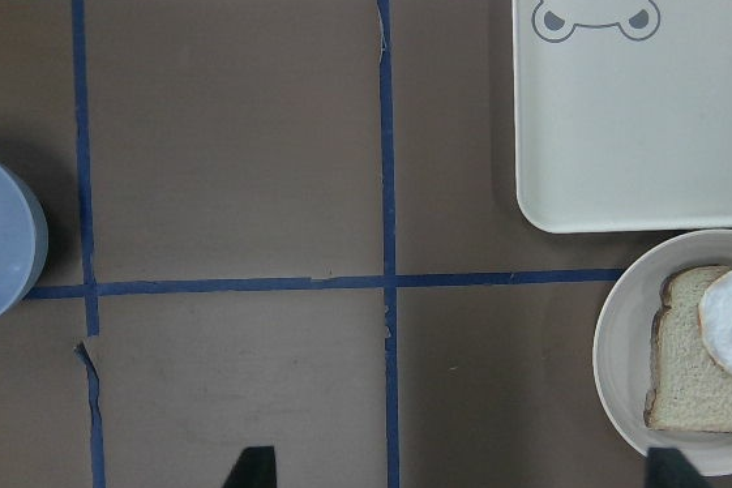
Question: Quick one: lateral offset from the jaws to the plate seen at (624, 324) in m? No need to be exact.
Answer: 0.16 metres to the right

Question: Does the bread seen at (694, 396) lie left or right of the jaws?
Answer: Right

Question: From the tips of the fingers, how far forward along the approach axis is the plate seen at (624, 324) in m? No need to be exact.
Answer: 0.34 metres

